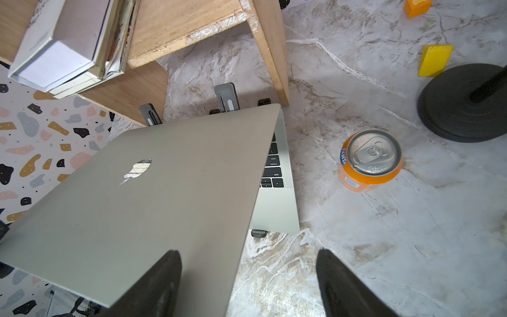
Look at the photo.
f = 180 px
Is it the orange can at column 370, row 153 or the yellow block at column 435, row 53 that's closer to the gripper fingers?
The orange can.
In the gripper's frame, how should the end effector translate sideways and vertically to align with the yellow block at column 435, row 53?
Right 11.6 inches, up 3.9 inches.
